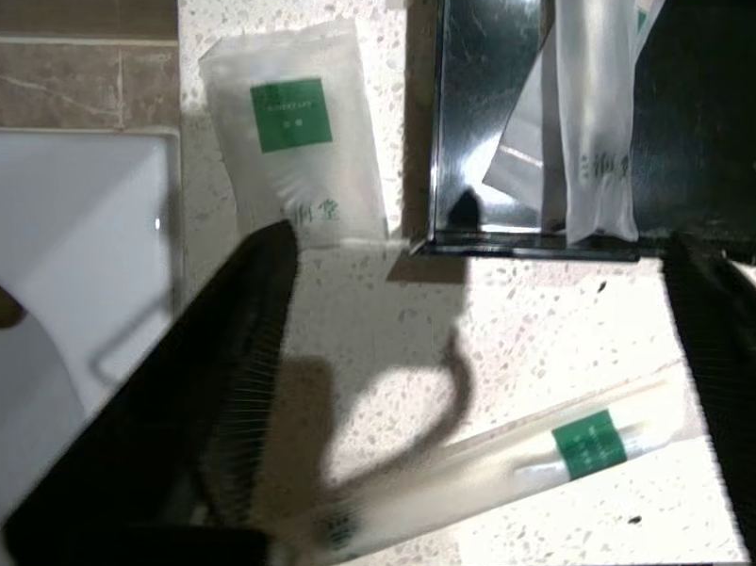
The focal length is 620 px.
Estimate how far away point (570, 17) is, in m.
0.26
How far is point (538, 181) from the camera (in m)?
0.26
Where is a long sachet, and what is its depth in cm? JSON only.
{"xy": [573, 446], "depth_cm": 28.2}
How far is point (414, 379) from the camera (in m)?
0.29
